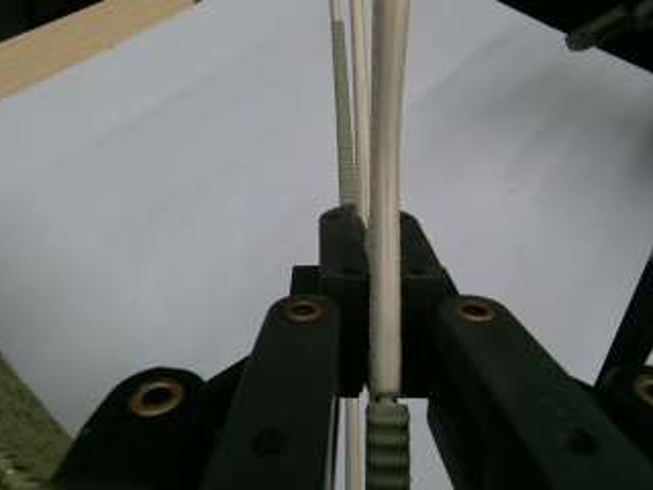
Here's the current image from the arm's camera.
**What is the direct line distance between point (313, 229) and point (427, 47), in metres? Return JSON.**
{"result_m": 0.279}

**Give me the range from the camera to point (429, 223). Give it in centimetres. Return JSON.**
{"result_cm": 35.6}

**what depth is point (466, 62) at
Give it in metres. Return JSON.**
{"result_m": 0.479}

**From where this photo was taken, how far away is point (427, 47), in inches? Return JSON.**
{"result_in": 19.1}

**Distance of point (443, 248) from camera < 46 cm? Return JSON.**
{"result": true}

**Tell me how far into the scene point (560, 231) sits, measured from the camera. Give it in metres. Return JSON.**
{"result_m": 0.368}

